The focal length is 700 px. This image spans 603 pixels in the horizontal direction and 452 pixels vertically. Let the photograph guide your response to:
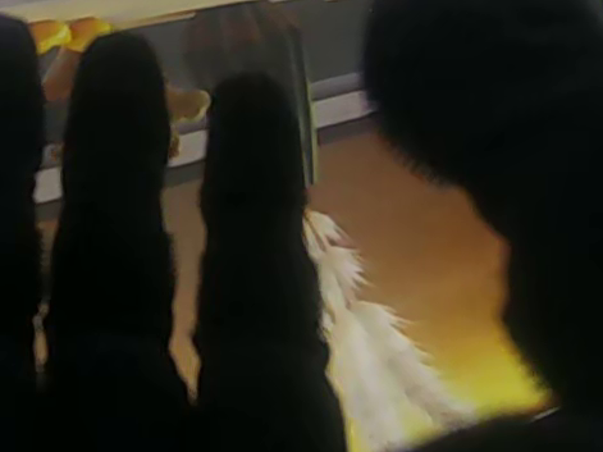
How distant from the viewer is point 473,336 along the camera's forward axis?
83.7 centimetres

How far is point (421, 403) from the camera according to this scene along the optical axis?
791 millimetres

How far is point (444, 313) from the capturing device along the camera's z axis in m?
0.815

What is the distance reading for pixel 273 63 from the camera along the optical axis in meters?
0.688

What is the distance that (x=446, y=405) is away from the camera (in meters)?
0.808

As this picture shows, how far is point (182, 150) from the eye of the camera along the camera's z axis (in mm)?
648
